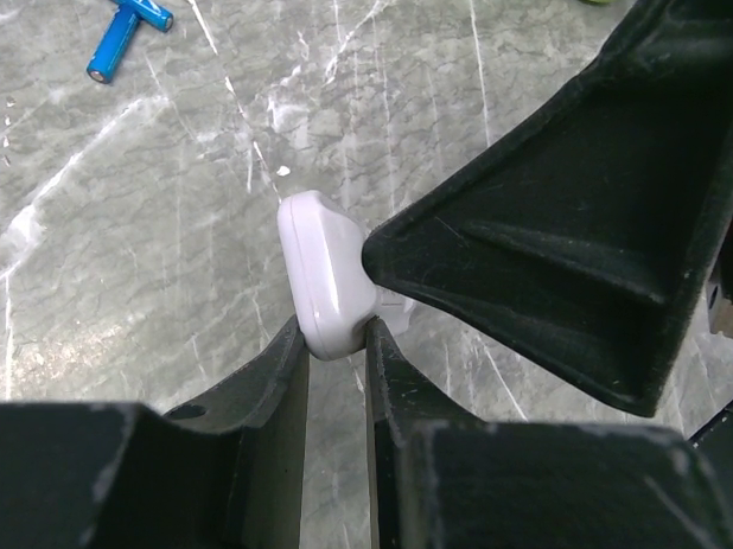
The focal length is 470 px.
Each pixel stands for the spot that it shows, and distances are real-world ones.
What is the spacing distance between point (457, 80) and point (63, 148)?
0.24 m

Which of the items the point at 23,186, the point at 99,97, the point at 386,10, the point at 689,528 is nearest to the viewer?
the point at 689,528

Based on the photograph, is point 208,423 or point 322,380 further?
point 322,380

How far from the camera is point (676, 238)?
8.5cm

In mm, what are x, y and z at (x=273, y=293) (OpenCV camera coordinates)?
(-47, 10, 233)

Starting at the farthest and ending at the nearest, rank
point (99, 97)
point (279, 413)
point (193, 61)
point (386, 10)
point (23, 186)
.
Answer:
1. point (386, 10)
2. point (193, 61)
3. point (99, 97)
4. point (23, 186)
5. point (279, 413)

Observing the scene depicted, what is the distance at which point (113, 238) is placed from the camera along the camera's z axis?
0.694 ft

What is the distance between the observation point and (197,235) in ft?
0.74

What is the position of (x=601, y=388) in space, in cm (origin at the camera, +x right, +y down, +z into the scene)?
(4.7, 2.3, 9.3)

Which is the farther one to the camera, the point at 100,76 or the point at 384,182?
the point at 384,182

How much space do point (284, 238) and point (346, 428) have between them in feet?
0.33

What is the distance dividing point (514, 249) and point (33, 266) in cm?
20.0

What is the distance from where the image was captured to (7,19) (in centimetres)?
21.7

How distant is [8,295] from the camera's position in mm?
191

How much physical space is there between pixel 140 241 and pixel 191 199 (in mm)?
32

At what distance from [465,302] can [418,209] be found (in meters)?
0.03

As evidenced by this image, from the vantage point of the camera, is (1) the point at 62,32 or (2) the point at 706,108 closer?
(2) the point at 706,108

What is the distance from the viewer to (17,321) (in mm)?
190

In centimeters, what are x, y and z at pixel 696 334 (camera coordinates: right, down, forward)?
(24.3, 4.4, 34.1)

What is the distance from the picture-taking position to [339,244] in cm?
12.7

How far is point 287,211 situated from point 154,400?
0.414 feet

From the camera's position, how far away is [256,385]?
9.0cm

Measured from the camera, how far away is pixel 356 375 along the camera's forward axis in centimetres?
9.7
